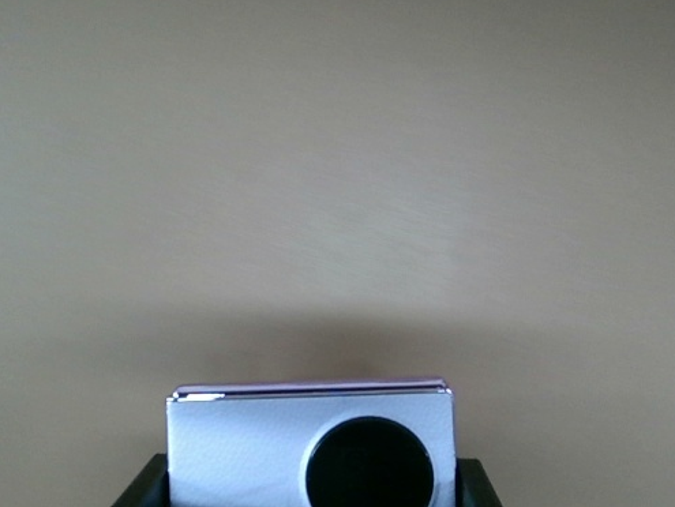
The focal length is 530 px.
Identify the one closer to the camera: the lavender-white phone at [246, 485] or the point at [206, 62]. Use a full sentence.
Answer:
Of the lavender-white phone at [246, 485] and the point at [206, 62], the one in front from the camera's view is the lavender-white phone at [246, 485].
Identify the one closer to the camera: the point at [38, 421] or the point at [183, 496]. Use a full sentence.
Answer:
Of the point at [38, 421] and the point at [183, 496], the one in front from the camera's view is the point at [183, 496].
distance from camera to the point at [394, 370]? No need to be exact. Tell me briefly.
Answer:
The point at [394, 370] sits 230 millimetres from the camera.
The point at [427, 231] — depth? No need to be exact. Use a full sentence.
Answer:
From where the picture was taken, the point at [427, 231] is about 232 millimetres away.
